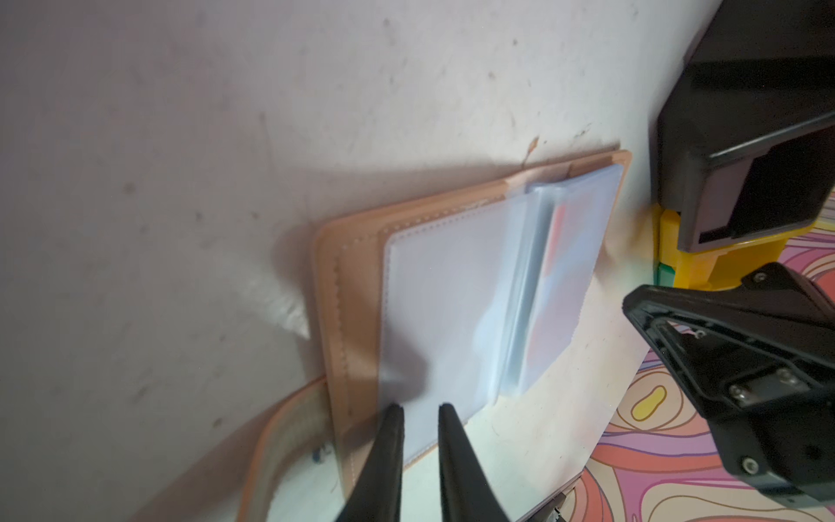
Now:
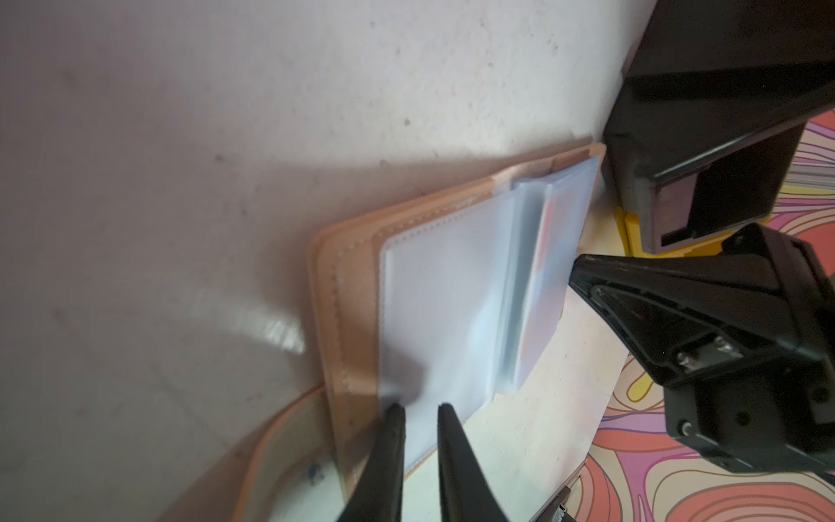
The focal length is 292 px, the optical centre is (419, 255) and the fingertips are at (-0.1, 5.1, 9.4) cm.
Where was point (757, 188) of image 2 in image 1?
[804, 193]
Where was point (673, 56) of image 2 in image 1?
[739, 45]
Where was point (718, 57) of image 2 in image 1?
[784, 46]
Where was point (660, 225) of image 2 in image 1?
[702, 220]
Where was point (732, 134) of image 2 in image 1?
[793, 120]
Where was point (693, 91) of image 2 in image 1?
[755, 79]
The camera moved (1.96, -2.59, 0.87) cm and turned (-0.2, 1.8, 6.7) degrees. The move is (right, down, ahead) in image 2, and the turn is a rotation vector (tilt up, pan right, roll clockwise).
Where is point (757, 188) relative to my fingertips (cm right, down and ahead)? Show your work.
In image 1: (804, 193)
Lens distortion: small
With the camera's turn undone = (804, 193) rotated by (0.2, -1.8, -6.7) degrees = (771, 152)
Disparity in y = 152 − 188 = -36 px
Pixels from centre = 152 − 255 = -103 px
Depth = (focal length × move down − pixels from centre × move ahead) / disparity = (292 × (-2.59) − (-103) × 0.87) / (-36) = (-756.28 − (-89.61)) / (-36) = -666.67 / (-36) = 18.5 cm
Right of the camera ≈ 21.5 cm
Down from the camera ≈ -4.0 cm
Offset = (right, down, depth) − fingertips = (21.5, -4.0, 18.5) − (-0.1, 5.1, 9.4) = (21.6, -9.1, 9.1) cm
Between the fingers? no
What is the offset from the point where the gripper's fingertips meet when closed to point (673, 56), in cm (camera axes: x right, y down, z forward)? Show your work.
In image 1: (739, 45)
Lens distortion: small
With the camera's turn undone = (739, 45) rotated by (0.2, -1.8, -6.7) degrees = (695, 16)
Disparity in y = 16 − 56 = -40 px
Pixels from centre = 16 − 255 = -239 px
Depth = (focal length × move down − pixels from centre × move ahead) / disparity = (292 × (-2.59) − (-239) × 0.87) / (-40) = (-756.28 − (-207.93)) / (-40) = -548.35 / (-40) = 13.7 cm
Right of the camera ≈ 12.0 cm
Down from the camera ≈ -8.8 cm
Offset = (right, down, depth) − fingertips = (12.0, -8.8, 13.7) − (-0.1, 5.1, 9.4) = (12.1, -13.9, 4.3) cm
Between the fingers? no
